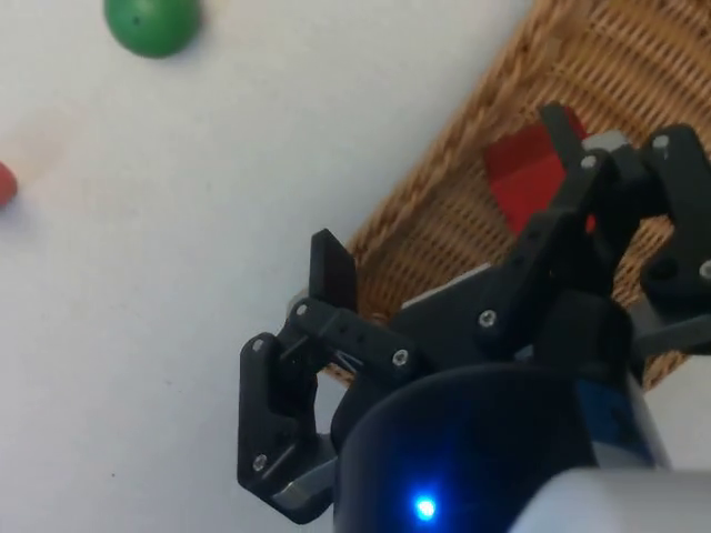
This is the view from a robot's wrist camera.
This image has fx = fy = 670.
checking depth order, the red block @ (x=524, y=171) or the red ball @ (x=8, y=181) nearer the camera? The red block
